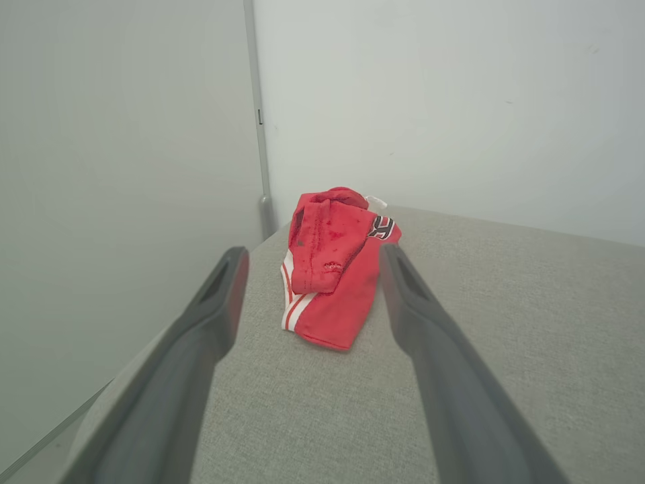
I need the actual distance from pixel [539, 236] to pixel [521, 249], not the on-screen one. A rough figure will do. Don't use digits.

fifty-six millimetres

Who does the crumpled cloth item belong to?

I can't tell from the photo who owns it.

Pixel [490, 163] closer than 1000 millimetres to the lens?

yes

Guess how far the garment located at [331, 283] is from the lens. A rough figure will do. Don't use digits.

three hundred millimetres

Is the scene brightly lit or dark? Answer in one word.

Bright

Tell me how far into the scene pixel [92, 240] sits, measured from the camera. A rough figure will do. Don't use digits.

four hundred ninety-six millimetres

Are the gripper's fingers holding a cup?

No, there is no cup between the gripper's fingers.

